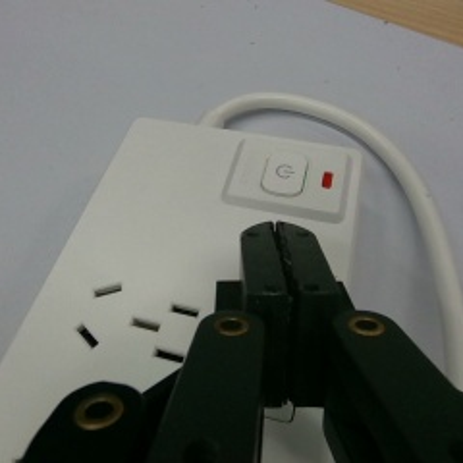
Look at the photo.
The power button width? A rough figure will do. Spell it out. -> Twelve millimetres
Depth reading at the power button? A rough figure will do. Spell it out. -> One hundred thirty-four millimetres
